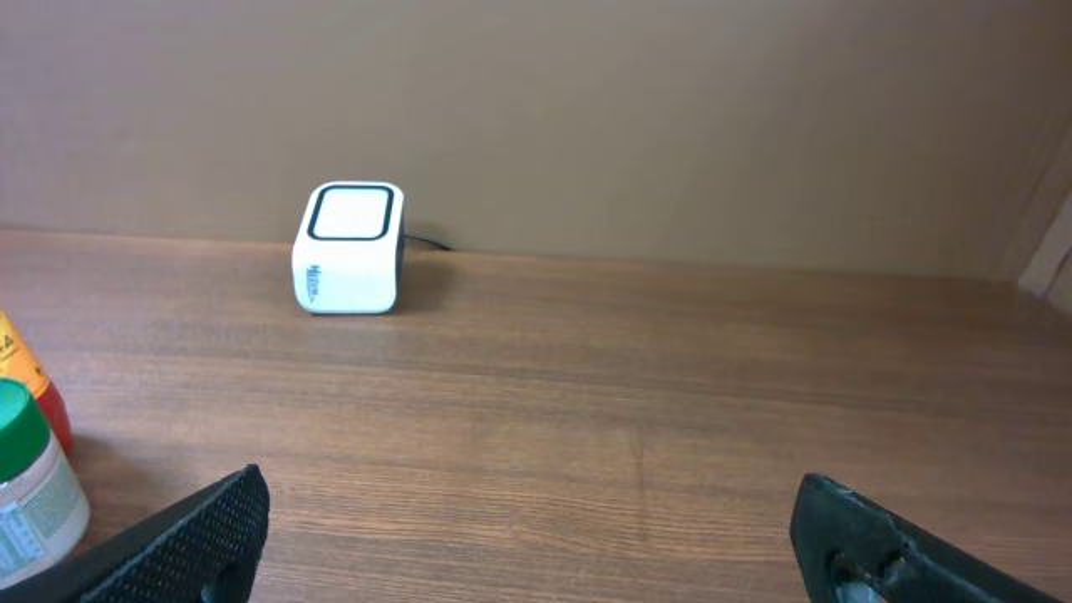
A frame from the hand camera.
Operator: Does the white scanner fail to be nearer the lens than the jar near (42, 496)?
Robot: Yes
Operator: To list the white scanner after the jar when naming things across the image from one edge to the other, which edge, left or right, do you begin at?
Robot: Left
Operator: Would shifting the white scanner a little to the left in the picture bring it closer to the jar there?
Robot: Yes
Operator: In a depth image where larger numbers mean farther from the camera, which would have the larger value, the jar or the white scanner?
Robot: The white scanner
